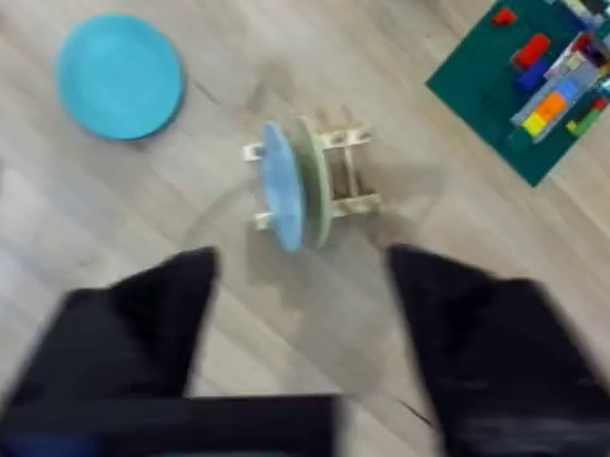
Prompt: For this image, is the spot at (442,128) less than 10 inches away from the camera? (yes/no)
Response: no

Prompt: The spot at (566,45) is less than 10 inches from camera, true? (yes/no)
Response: no

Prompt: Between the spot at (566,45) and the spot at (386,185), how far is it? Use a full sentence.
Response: The vector from the spot at (386,185) to the spot at (566,45) has a length of 9.1 inches.

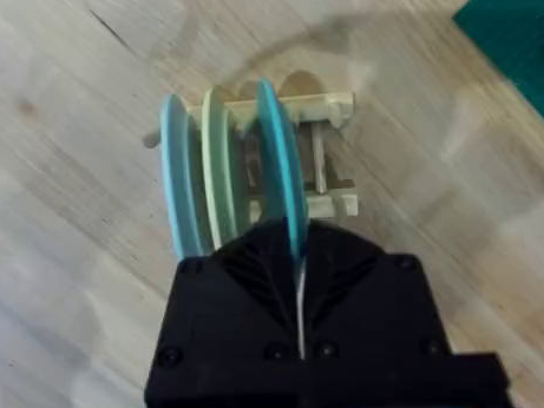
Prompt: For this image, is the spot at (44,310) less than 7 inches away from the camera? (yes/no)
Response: no

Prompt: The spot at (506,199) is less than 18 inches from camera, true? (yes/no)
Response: yes

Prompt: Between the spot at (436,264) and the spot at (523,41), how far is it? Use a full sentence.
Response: The vector from the spot at (523,41) to the spot at (436,264) has a length of 6.4 inches.

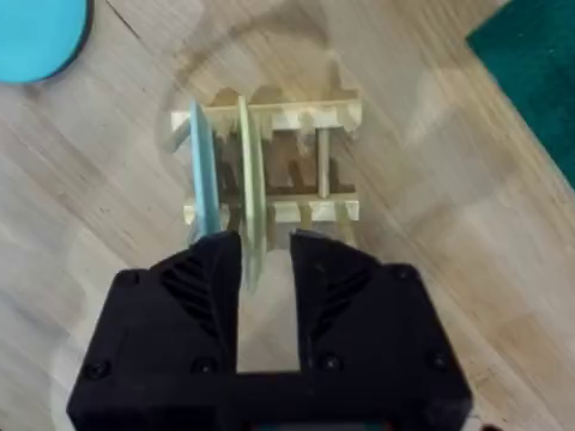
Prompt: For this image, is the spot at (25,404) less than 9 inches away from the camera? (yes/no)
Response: no

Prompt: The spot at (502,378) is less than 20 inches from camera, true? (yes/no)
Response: yes

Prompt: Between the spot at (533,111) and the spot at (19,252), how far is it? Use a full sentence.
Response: The vector from the spot at (19,252) to the spot at (533,111) has a length of 15.6 inches.

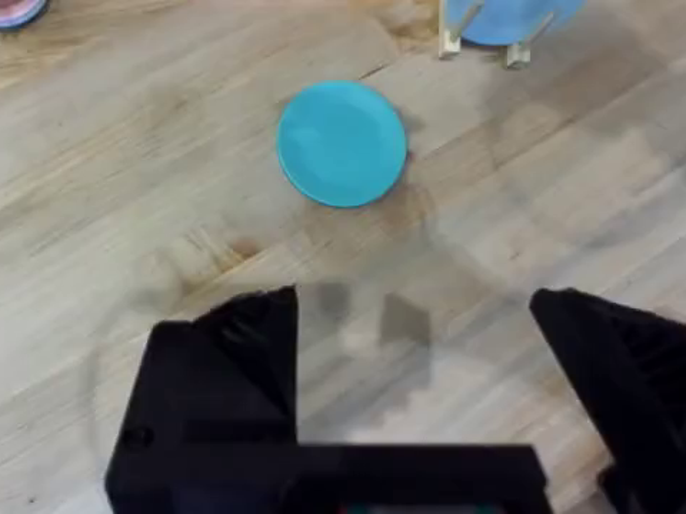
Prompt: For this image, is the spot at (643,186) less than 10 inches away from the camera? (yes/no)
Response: no

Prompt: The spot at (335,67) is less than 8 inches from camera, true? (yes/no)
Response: no

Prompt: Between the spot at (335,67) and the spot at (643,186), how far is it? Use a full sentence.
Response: The vector from the spot at (643,186) to the spot at (335,67) has a length of 12.4 inches.

